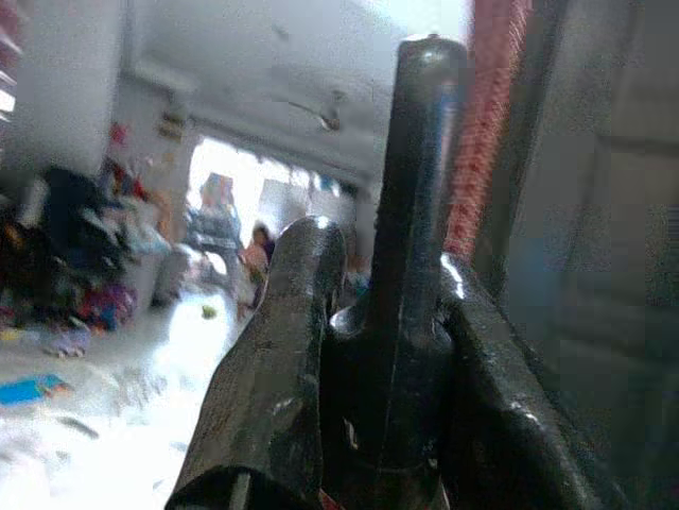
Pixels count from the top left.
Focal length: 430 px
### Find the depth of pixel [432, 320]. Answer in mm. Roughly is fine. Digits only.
66

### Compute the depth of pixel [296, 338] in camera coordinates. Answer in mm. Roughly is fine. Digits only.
60

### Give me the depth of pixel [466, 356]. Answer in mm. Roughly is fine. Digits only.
64

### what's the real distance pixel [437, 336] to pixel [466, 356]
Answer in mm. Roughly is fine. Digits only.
5

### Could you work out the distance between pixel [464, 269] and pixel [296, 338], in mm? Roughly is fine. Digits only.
38

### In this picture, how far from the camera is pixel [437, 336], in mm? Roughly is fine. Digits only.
66

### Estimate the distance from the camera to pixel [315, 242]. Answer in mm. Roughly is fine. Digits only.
84

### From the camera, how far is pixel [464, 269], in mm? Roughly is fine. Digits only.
83

